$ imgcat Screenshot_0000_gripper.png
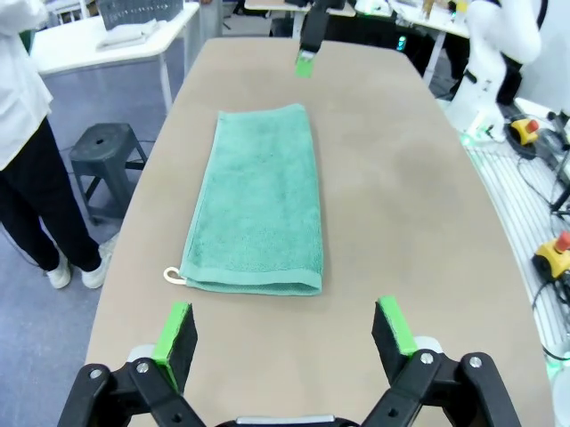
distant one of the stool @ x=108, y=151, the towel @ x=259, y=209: the stool
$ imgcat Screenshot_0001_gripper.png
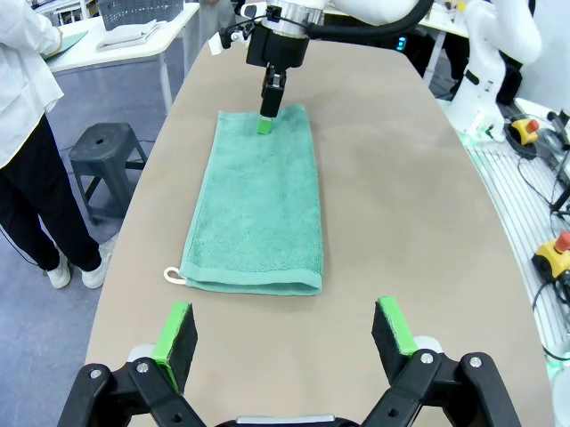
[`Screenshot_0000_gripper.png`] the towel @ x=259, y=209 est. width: 172 millimetres
